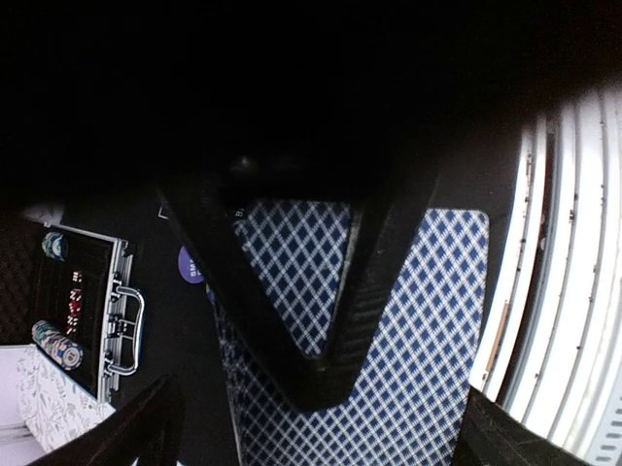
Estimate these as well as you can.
[request] Of the spot at (56,249) and the spot at (254,392), which one is farther from the camera?
[reply] the spot at (56,249)
[request] Report the depth value at the spot at (276,412). Don't use digits.
[reply] seven centimetres
[request] The spot at (112,418) or the spot at (576,378), farther from camera?
[reply] the spot at (576,378)
[request] If I'm looking through this camera, how far away is the spot at (491,232)? Don't use digits.
[reply] twenty-three centimetres
[request] What's the depth of the spot at (350,434) in this frame? Don't use digits.
[reply] seven centimetres
[request] How far would I have to move to get from the spot at (112,418) to the spot at (56,249) in a straight line? Don't use digits.
[reply] forty-five centimetres
